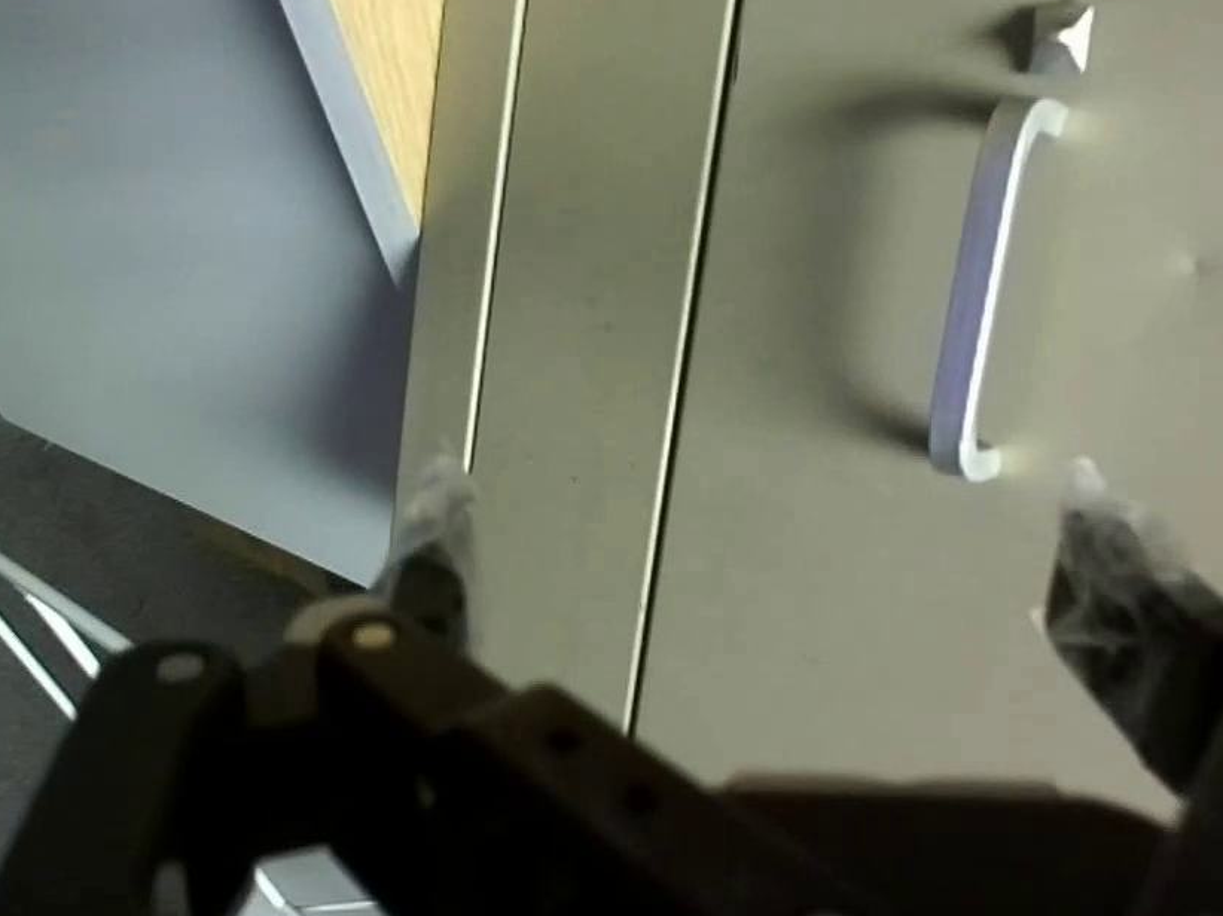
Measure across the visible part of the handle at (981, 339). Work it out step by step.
Real size ≈ 8.7 cm
Edges: (956, 475), (1028, 98)
Apparent size = √((1028 - 956)² + (475 - 98)²) = 384 px
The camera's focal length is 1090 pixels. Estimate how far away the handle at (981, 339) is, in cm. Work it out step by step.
Distance = focal length · real size / apparent size = 1090 · 8.7 / 384 = 24.7 cm
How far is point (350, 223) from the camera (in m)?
0.439
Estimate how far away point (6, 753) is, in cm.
122.5
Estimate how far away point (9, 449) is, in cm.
115.0
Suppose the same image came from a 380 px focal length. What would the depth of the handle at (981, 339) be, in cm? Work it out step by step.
Distance = focal length · real size / apparent size = 380 · 8.7 / 384 = 8.6 cm
